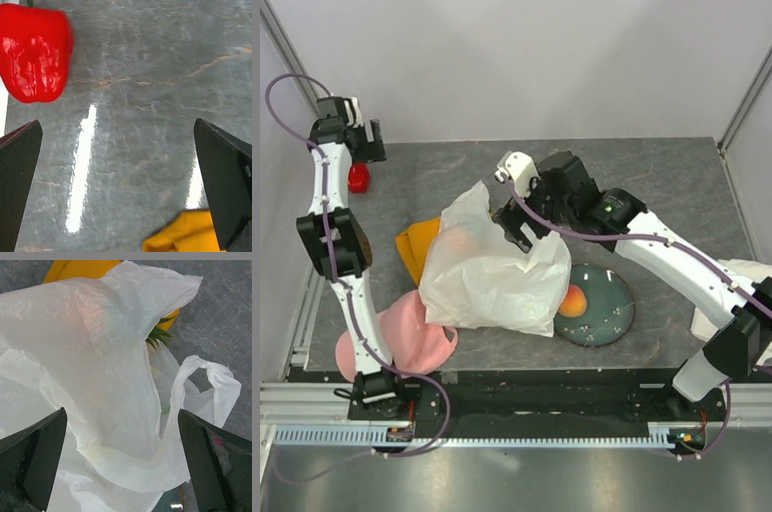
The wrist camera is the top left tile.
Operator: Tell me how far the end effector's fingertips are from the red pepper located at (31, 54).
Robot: Approximately 11.8 centimetres.
